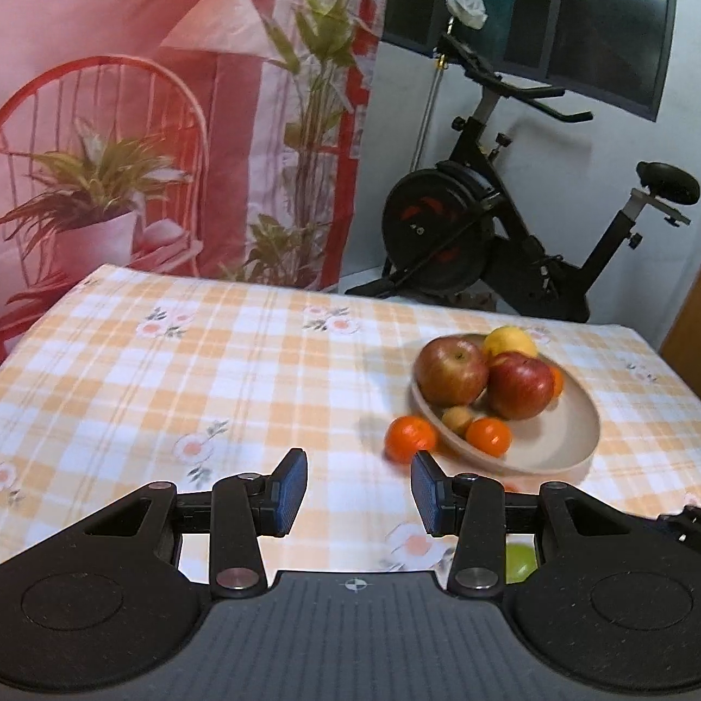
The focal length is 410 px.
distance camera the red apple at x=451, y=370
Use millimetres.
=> From the viewpoint of this photo, the red apple at x=451, y=370 is 329 mm away.
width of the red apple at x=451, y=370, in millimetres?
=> The red apple at x=451, y=370 measures 65 mm across.
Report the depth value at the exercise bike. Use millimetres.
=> The range from the camera to the exercise bike is 1384 mm.
